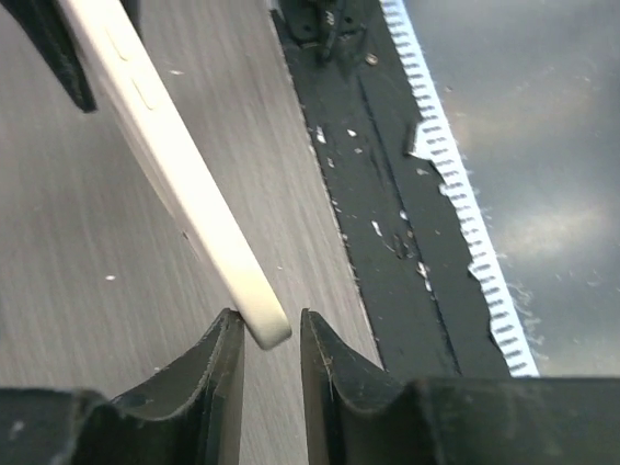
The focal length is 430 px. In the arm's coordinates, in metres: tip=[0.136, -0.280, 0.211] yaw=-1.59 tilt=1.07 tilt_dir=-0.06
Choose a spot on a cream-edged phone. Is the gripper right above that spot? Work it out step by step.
Cream-edged phone: at (107, 41)
Where the gripper would land: (272, 318)
Gap right in the image ≈ -0.049 m
Gap up in the image ≈ 0.073 m
Image right, in the arm's axes = (cos(yaw), sin(yaw)) = (cos(-1.59), sin(-1.59)) = (-0.019, -1.000)
Image up, in the arm's axes = (-sin(yaw), cos(yaw)) = (1.000, -0.019)
Move = gap right × image right + gap up × image up = -0.049 × (-0.019, -1.000) + 0.073 × (1.000, -0.019) = (0.074, 0.048) m
Goal = tip + move = (0.136, -0.280) + (0.074, 0.048) = (0.210, -0.232) m
Distance to move = √(0.074² + 0.048²) = 0.088 m
Lined up (within 0.02 m)? 0.088 ≥ 0.02, so no
